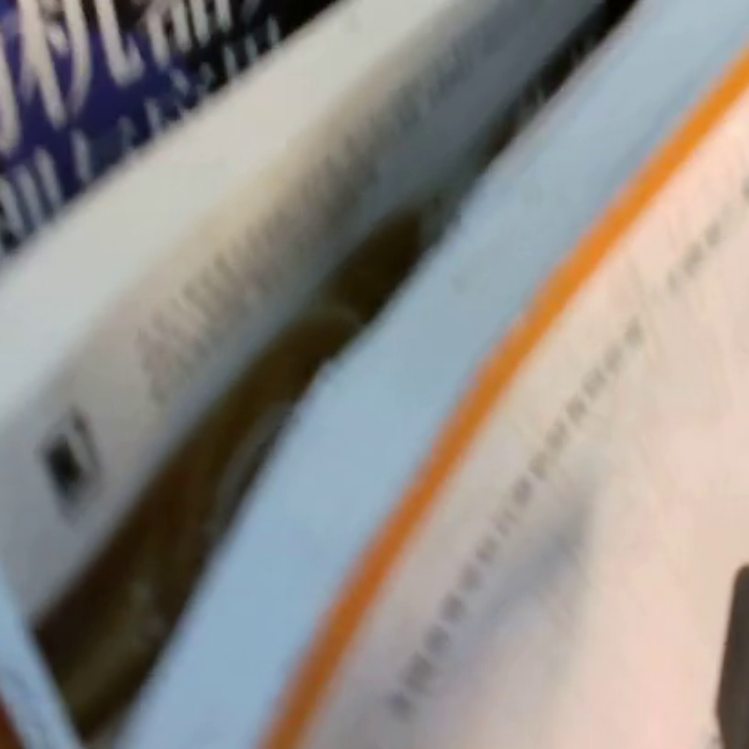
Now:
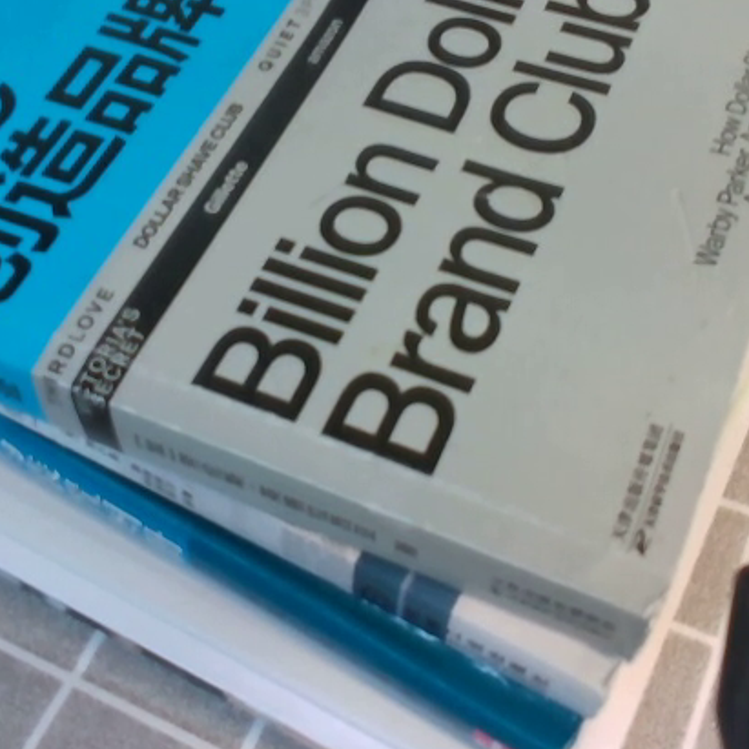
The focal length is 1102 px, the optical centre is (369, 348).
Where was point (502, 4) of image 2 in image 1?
out of view
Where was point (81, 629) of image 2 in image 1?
out of view
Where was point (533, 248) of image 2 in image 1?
out of view
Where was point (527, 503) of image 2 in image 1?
out of view
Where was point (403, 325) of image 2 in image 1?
out of view
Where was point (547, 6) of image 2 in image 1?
out of view
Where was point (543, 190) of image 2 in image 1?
out of view
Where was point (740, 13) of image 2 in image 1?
out of view
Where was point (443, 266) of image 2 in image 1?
out of view
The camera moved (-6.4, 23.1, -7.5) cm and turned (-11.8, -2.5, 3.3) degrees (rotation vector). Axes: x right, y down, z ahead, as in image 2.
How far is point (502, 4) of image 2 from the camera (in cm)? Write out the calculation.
Match in image 1: out of view, so can't triangulate
Depth ≈ 26.1 cm
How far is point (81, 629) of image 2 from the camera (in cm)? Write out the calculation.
Match in image 1: out of view, so can't triangulate
Depth ≈ 28.1 cm
